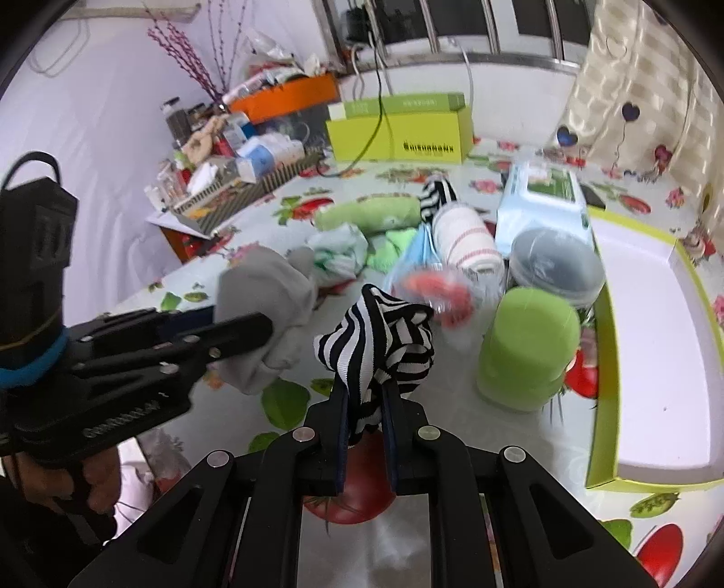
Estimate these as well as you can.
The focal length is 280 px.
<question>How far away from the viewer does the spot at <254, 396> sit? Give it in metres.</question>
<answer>0.194 metres or so.</answer>
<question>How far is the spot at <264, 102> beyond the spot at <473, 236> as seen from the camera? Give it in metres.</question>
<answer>My estimate is 0.331 metres.</answer>
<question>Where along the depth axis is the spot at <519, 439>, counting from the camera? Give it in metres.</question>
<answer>Approximately 0.134 metres.</answer>
